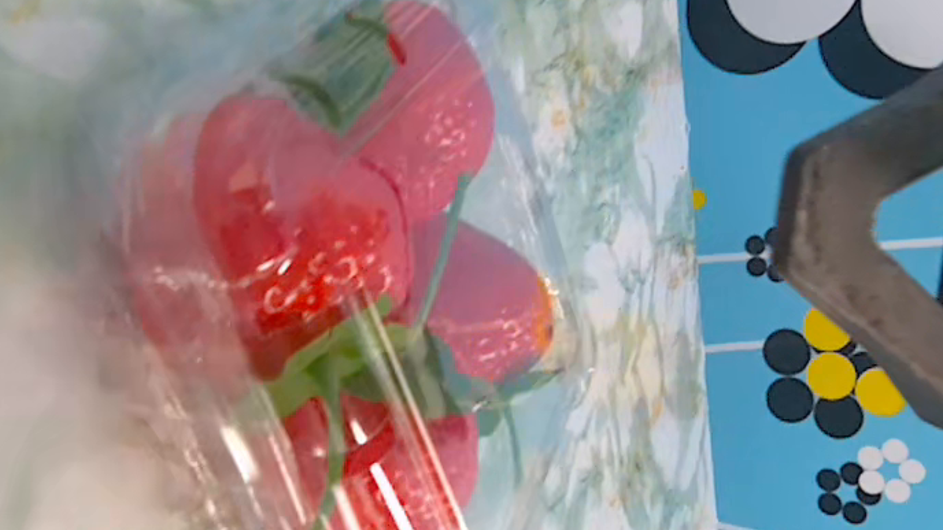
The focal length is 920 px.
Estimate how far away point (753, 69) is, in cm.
58.7
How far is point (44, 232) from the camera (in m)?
0.129
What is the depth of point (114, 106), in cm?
14.1
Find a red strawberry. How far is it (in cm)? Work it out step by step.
Position in the image: (299, 219)
Edge pixels: (249, 94), (339, 318)
Size in the image = √((339 − 249)² + (318 − 94)²) = 241 px
Actual size ≈ 3.3 cm
Depth = focal length × actual size / size in the image = 920 × 3.3 / 241 = 12.6 cm
